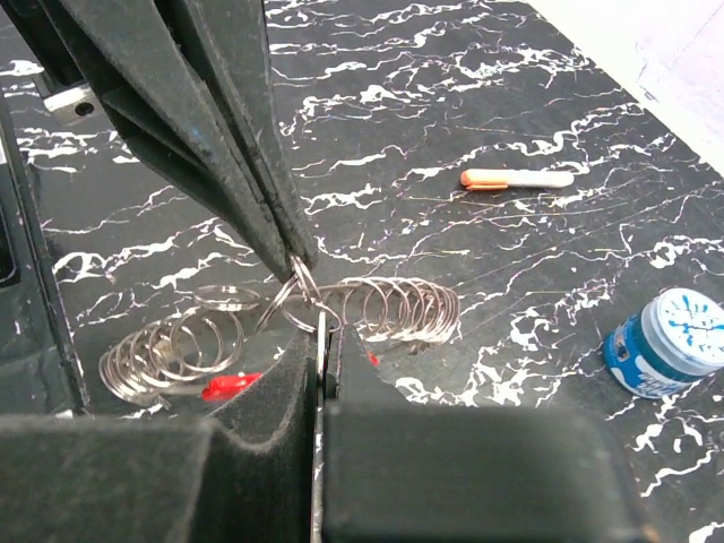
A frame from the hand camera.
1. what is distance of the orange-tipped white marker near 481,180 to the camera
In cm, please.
about 48 cm
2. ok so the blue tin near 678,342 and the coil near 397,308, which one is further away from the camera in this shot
the coil
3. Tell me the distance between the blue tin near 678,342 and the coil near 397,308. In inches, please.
about 8 in
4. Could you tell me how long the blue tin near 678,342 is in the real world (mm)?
about 90 mm
